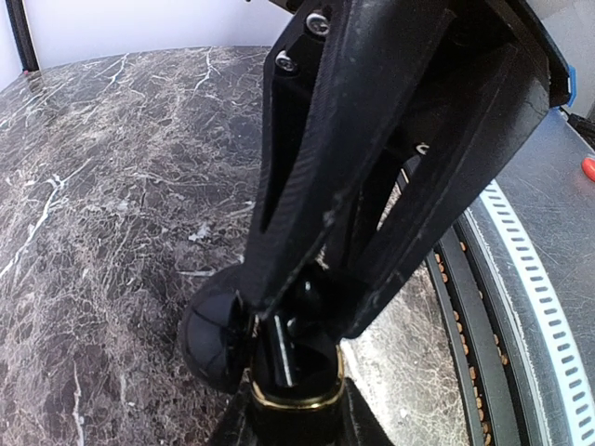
The distance from the camera to the gold-rimmed charging case at pixel column 290, row 376 is 6.2 centimeters.
The distance from the camera to point column 196, row 321 is 6.5 centimeters.
The distance from the camera to point column 522, row 269 is 22.2 centimeters.
The distance from the camera to point column 285, row 206 is 5.6 centimeters.
